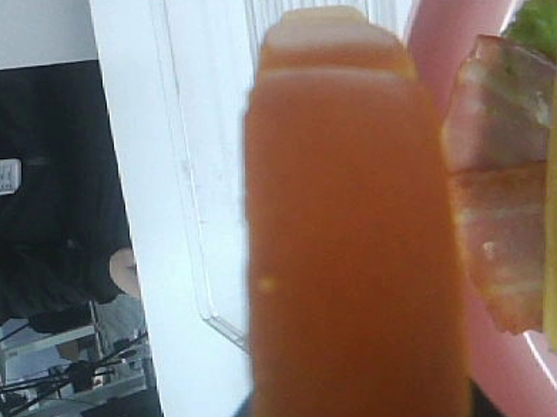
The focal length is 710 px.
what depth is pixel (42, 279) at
About 1.23 metres

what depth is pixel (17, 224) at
About 1.24 metres

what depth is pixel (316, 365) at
About 0.07 metres

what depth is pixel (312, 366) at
About 0.07 metres

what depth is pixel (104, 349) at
About 4.70 metres

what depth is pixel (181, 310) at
About 0.62 metres

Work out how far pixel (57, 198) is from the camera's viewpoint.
About 1.25 metres

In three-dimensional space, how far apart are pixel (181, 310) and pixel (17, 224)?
About 0.72 metres

